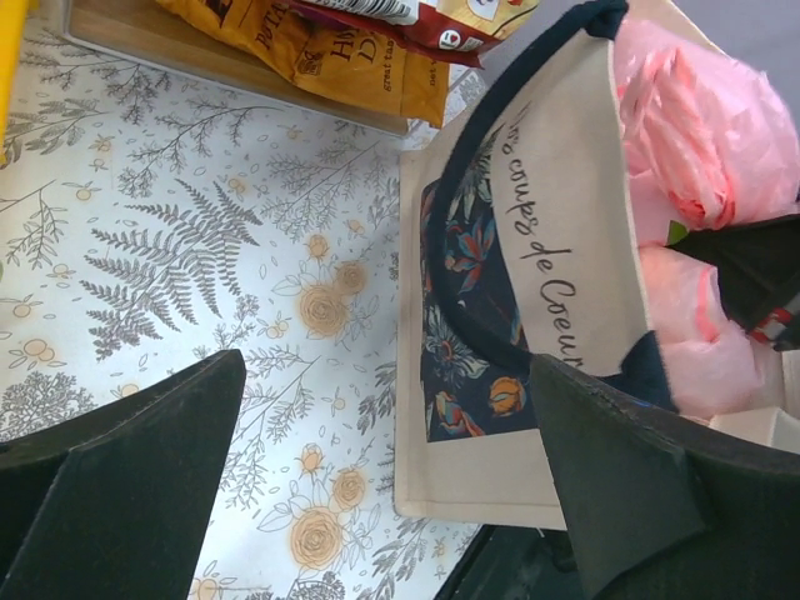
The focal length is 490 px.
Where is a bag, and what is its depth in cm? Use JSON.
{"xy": [520, 256], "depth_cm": 30.3}
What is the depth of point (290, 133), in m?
0.436
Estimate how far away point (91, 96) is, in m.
0.353
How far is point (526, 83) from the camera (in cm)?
28.3
